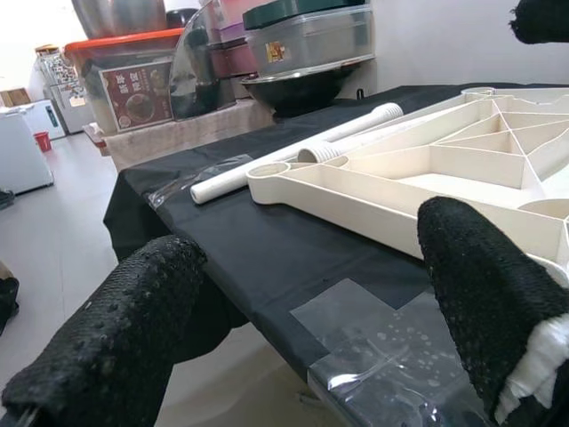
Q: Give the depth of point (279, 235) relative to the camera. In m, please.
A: 0.364
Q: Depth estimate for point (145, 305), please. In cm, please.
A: 7.0
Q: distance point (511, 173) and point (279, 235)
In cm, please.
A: 23.1
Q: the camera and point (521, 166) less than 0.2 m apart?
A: no
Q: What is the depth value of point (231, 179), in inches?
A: 19.1
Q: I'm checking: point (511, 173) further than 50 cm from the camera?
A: no
